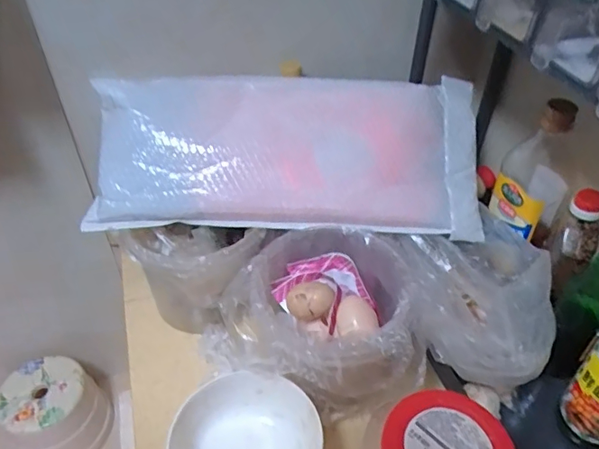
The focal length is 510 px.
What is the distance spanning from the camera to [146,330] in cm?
68.7

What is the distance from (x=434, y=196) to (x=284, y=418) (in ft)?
1.017

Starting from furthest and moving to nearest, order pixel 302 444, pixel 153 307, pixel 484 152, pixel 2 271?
pixel 2 271 > pixel 484 152 > pixel 153 307 > pixel 302 444

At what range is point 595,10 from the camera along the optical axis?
39.5 cm

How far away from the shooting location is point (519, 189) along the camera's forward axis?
2.018 ft

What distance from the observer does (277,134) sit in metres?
0.602

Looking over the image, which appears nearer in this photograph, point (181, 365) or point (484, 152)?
point (181, 365)

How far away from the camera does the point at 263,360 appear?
1.597ft

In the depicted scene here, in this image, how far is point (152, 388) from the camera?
63.9cm

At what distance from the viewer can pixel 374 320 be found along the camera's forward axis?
0.535 metres

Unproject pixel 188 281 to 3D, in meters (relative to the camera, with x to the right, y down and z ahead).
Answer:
(-0.124, 0.064, 0.565)

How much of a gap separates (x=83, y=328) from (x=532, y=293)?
1.073 m

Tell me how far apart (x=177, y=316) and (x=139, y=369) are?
8.5cm

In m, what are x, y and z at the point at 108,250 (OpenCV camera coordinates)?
(-0.418, 0.056, 1.115)

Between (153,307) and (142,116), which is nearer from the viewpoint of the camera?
(142,116)

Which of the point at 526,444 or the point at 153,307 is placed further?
the point at 153,307

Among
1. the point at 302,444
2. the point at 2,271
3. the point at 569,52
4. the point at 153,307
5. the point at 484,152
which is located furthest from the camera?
the point at 2,271

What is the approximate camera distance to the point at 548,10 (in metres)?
0.419

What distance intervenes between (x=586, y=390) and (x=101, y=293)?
1006 millimetres

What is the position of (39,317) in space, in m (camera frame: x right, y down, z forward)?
(-0.612, 0.219, 1.196)

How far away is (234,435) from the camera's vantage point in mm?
547

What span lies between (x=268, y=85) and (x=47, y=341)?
0.978 meters

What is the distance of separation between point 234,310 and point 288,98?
0.262 meters
